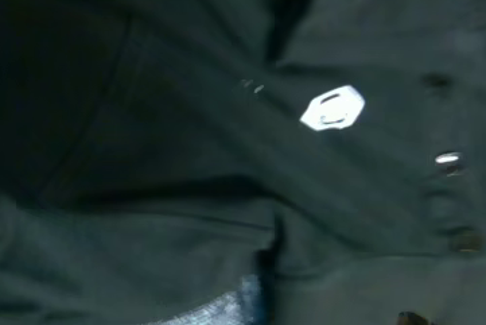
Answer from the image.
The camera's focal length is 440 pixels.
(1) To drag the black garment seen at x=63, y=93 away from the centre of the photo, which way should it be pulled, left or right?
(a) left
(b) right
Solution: (a)
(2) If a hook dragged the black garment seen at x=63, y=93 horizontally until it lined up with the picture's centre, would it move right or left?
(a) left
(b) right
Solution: (b)
